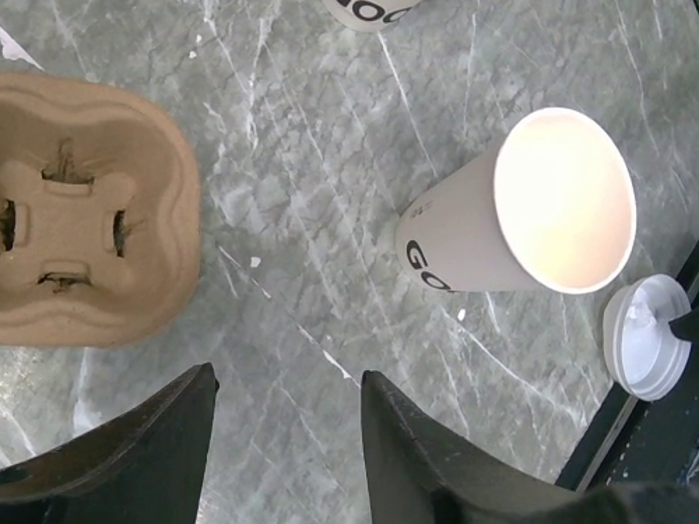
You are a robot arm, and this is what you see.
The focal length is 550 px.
The maximum extent of the white sip lid is roughly 9cm.
The distance separating the white sip lid at (x=647, y=358) and the cup at (x=538, y=214) is roughly 17cm.
The white sip lid has a depth from the camera of 41cm.
